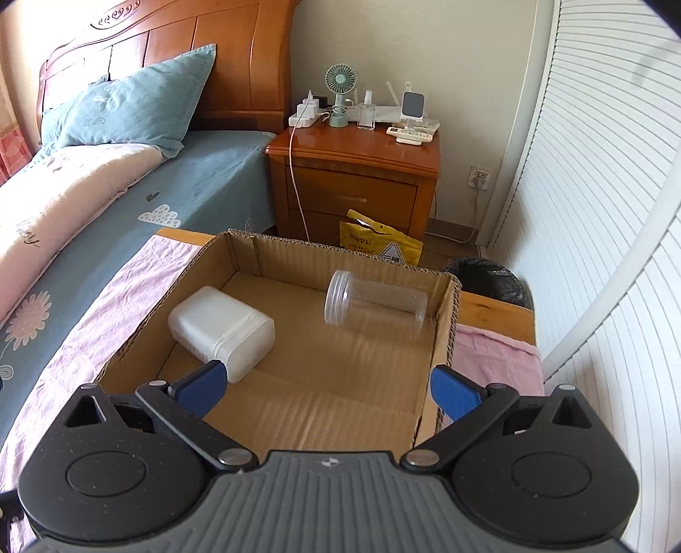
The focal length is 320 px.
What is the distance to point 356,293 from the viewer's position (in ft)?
0.935

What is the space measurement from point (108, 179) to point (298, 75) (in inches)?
28.75

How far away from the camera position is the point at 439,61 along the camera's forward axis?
2.641 ft

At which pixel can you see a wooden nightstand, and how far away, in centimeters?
(357, 169), 78.7 centimeters

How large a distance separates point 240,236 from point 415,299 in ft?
0.623

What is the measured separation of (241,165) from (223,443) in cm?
83.2

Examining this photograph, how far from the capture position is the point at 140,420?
0.250 feet

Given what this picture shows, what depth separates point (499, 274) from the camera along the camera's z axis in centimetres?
81.8

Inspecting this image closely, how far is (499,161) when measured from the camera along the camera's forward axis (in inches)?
39.47

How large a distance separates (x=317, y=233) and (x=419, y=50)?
28.57 inches

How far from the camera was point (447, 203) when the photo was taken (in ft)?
3.947

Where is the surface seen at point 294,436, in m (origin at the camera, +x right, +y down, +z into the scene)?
(-0.030, 0.115, 0.235)

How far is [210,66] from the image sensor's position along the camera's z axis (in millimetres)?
800

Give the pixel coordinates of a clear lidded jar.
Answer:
(375,304)

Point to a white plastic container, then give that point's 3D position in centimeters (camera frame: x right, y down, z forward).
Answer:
(221, 329), at (-9.2, 3.2, 25.3)

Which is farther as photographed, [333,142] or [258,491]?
[333,142]

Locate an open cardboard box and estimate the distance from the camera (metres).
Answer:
[445, 323], 0.263 metres

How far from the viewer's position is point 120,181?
664 mm

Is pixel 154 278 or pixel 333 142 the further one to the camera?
pixel 333 142

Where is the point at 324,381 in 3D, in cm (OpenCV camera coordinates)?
(-0.7, 7.9, 27.1)

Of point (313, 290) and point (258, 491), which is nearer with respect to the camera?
point (258, 491)
